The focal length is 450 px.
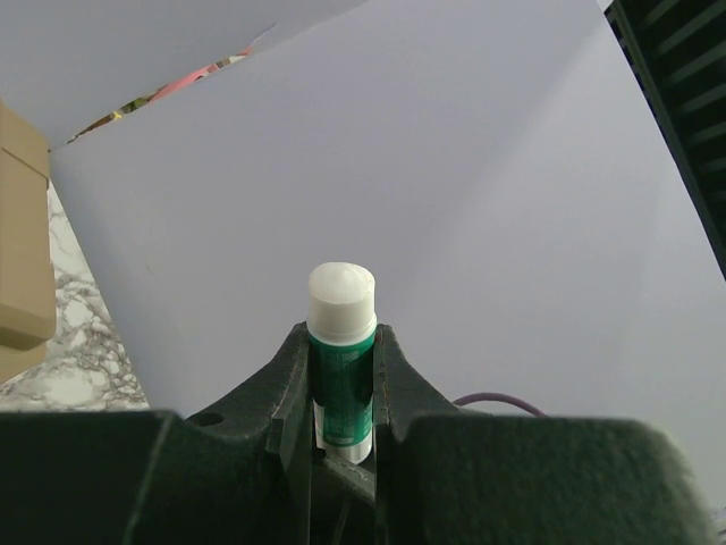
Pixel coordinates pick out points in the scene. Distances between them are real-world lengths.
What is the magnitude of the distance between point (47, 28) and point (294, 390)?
67.2cm

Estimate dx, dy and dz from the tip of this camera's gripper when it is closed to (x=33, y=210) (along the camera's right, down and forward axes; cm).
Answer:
(-25.3, -7.1, 19.3)

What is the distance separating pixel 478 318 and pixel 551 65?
0.424m

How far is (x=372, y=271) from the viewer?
29.29 inches

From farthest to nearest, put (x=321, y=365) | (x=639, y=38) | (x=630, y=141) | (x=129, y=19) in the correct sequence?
(x=639, y=38) > (x=630, y=141) > (x=129, y=19) > (x=321, y=365)

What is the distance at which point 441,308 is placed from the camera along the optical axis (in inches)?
29.01

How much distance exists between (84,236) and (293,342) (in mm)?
795

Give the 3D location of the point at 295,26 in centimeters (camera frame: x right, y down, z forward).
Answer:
(-11.8, -41.3, 72.6)

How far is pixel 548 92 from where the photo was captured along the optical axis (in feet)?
2.325

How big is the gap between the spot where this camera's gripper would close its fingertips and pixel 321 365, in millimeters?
44

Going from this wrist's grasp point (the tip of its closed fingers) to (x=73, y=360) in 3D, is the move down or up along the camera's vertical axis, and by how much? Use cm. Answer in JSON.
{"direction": "down", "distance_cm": 9.6}

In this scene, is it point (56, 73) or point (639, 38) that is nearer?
point (56, 73)

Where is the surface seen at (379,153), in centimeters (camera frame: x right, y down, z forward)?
(2.1, -20.5, 73.6)

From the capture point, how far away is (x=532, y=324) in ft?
2.384

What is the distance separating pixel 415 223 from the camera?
0.735m

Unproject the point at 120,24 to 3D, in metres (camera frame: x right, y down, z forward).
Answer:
(-0.326, -0.335, 0.581)

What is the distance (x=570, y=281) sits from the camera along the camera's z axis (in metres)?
0.719

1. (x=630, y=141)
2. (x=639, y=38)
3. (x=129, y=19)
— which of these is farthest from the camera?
(x=639, y=38)

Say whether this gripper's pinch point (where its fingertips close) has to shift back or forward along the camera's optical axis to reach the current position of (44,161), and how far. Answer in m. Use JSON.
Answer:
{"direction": "forward", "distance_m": 0.231}

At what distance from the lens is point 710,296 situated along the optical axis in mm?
702

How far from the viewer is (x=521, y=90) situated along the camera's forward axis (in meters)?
0.712

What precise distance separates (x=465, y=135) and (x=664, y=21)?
6.967 ft

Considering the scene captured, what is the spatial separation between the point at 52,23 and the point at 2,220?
14.73 inches

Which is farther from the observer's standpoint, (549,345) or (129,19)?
(549,345)

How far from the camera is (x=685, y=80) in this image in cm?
211.9

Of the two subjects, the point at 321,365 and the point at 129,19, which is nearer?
the point at 321,365

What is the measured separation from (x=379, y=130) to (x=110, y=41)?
1.323ft
